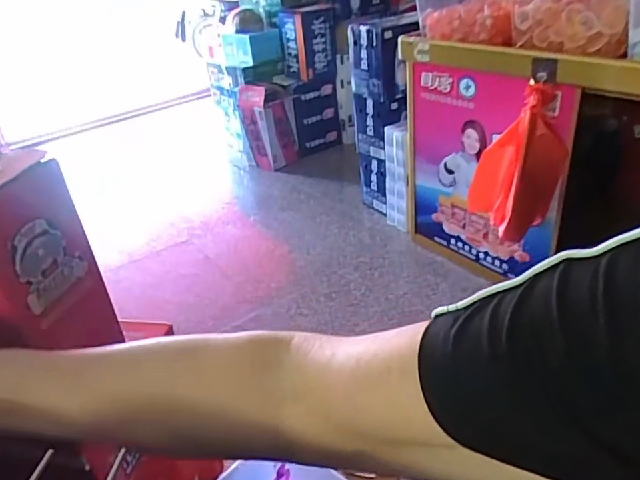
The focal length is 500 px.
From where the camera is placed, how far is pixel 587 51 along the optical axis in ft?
4.024

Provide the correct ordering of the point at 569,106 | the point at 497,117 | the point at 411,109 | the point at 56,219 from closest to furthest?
the point at 56,219, the point at 569,106, the point at 497,117, the point at 411,109

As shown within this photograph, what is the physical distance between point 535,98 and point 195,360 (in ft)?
3.996

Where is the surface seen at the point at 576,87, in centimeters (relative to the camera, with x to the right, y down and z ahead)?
(61.1, -36.5, 119.1)

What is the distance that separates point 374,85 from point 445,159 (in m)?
0.450

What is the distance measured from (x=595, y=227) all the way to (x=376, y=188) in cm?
89.8

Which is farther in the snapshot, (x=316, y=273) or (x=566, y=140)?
(x=316, y=273)

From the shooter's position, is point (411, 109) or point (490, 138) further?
point (411, 109)

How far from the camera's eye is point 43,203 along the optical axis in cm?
43.4

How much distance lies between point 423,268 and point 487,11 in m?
0.895

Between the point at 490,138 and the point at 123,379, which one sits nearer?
the point at 123,379

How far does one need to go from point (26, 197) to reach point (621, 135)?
1.936m

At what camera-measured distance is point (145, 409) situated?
0.327m

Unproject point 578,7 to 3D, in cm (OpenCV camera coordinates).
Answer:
(64.5, -58.2, 124.8)

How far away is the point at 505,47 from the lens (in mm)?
1398

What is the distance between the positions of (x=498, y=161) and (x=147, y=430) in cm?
126.8

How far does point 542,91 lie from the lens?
4.164 ft

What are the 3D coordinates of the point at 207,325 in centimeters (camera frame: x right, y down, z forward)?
(-38.5, 29.1, 171.3)

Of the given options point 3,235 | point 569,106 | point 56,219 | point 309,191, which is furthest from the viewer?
point 309,191

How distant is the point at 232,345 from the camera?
1.108 feet

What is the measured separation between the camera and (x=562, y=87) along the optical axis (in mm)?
1254

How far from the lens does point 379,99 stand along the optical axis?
1.972 m

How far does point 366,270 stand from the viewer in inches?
75.08
